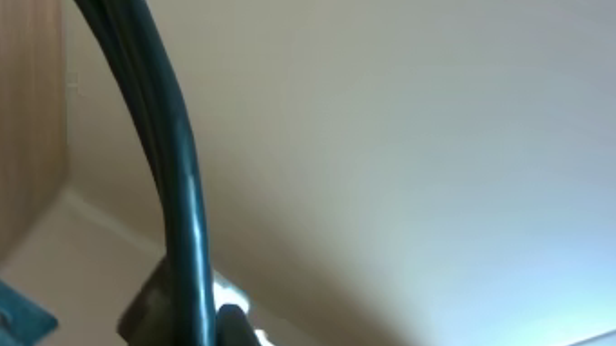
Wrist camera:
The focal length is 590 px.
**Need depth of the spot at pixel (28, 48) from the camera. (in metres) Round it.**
0.62

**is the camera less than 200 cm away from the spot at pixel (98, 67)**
yes

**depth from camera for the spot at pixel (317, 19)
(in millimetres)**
534

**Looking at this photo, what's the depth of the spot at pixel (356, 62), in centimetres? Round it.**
56

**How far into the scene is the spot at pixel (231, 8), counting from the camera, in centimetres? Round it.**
56

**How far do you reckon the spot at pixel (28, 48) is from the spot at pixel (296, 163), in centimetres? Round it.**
34

